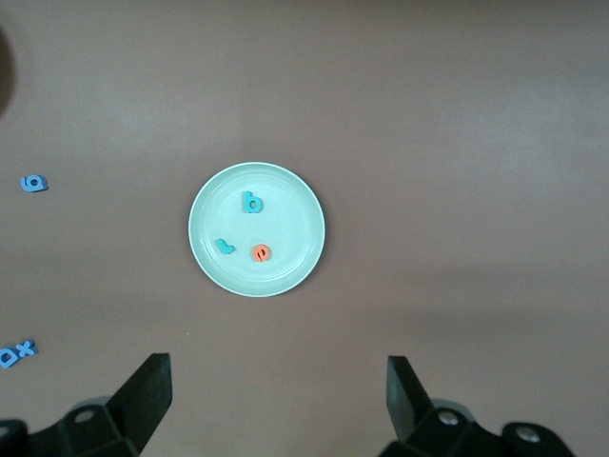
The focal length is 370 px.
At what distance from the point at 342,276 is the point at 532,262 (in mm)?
289

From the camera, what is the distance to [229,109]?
53.8 centimetres

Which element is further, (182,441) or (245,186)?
(182,441)

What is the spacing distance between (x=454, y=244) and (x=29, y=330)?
0.689 metres

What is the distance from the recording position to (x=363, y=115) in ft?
1.753

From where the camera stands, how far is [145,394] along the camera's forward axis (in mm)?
125

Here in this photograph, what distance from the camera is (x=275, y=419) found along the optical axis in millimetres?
600

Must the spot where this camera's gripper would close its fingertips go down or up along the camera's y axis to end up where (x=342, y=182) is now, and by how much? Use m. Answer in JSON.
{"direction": "up", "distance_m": 0.130}

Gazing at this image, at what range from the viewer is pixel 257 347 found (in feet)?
1.918

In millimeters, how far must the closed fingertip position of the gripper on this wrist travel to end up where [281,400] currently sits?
484

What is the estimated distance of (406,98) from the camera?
529 mm

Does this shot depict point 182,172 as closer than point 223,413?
Yes

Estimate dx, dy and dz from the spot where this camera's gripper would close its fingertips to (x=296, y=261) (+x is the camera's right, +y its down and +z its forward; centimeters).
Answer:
(-0.5, -1.3, 39.1)

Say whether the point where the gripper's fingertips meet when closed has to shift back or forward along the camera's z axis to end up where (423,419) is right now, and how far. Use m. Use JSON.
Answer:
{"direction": "back", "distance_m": 0.056}

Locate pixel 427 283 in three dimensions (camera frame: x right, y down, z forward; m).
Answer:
(0.185, 0.082, 0.563)

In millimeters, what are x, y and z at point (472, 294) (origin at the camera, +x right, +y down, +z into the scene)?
(254, 99, 563)

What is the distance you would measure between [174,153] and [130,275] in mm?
203

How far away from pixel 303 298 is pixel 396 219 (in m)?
0.187

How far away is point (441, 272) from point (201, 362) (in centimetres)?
40.4

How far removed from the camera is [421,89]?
0.527 m

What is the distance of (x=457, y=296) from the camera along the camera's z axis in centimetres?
56.4

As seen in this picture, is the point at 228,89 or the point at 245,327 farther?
the point at 245,327

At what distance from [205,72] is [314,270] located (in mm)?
333

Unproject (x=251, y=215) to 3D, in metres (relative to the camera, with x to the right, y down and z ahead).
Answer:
(-0.082, -0.021, 0.551)

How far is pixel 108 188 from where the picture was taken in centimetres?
55.9
